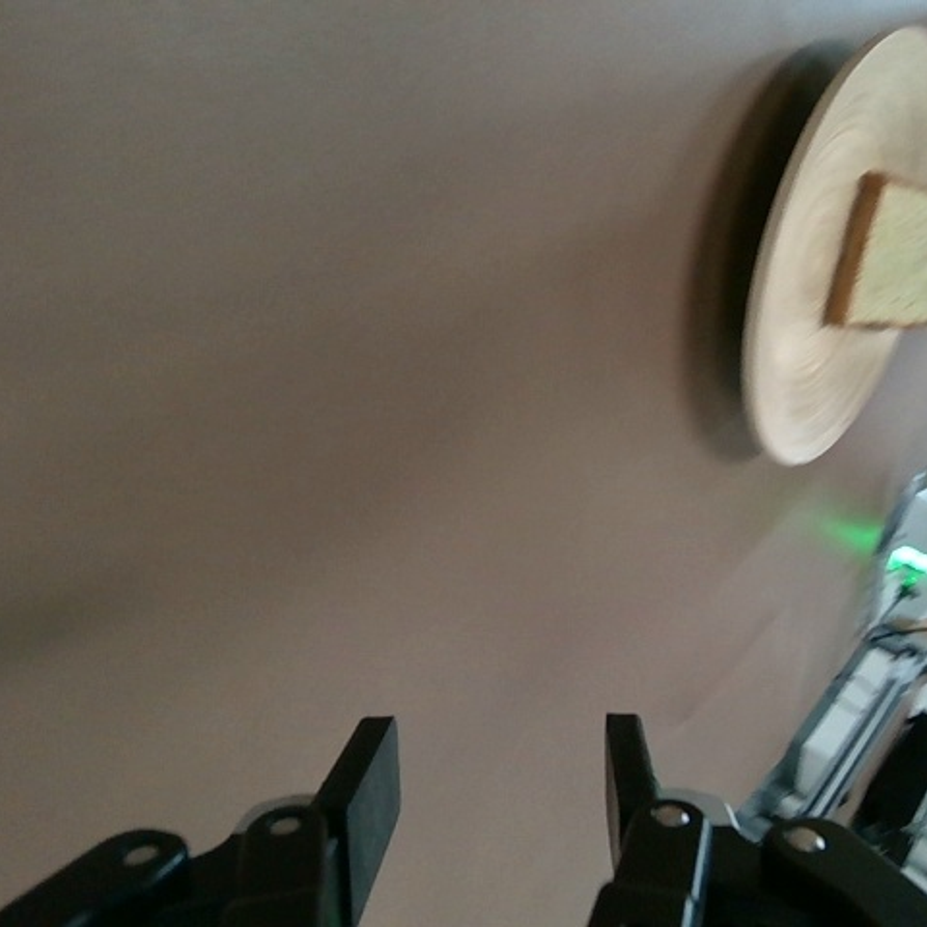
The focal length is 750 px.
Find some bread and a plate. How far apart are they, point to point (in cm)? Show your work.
Bread: pixel (902, 252), depth ≈ 58.7 cm
Plate: pixel (815, 369), depth ≈ 58.1 cm
Offset in the image plane ≈ 11.8 cm
Depth offset = 58.7 − 58.1 = 0.6 cm
Total distance = √(offset in the image plane² + depth offset²) = √(11.8² + 0.6²) = 11.8 cm
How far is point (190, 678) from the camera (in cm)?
27.7
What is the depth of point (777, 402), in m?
0.517
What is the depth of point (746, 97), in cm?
42.9
